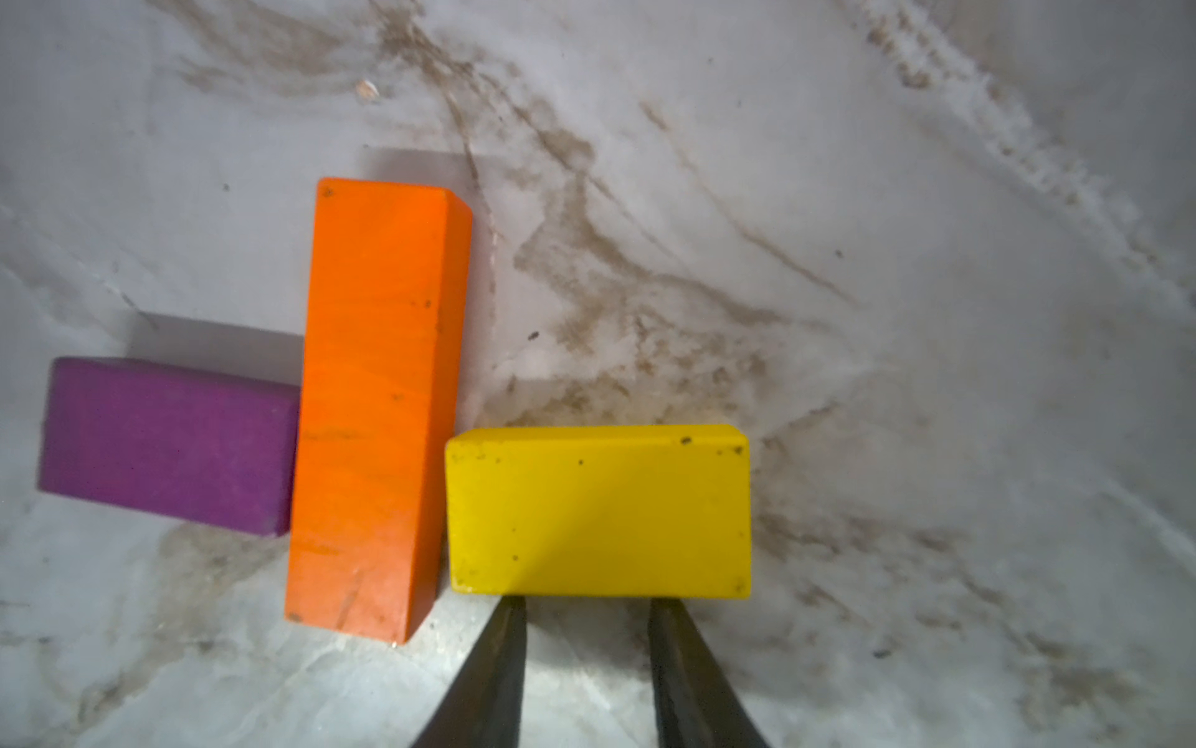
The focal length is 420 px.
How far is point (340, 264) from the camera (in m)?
0.09
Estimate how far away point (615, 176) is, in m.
0.09
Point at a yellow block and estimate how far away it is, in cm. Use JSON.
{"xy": [608, 510], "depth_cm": 8.2}
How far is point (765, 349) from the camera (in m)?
0.09
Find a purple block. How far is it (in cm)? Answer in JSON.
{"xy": [164, 440], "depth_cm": 9.1}
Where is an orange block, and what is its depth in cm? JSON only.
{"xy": [392, 232], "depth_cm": 8.4}
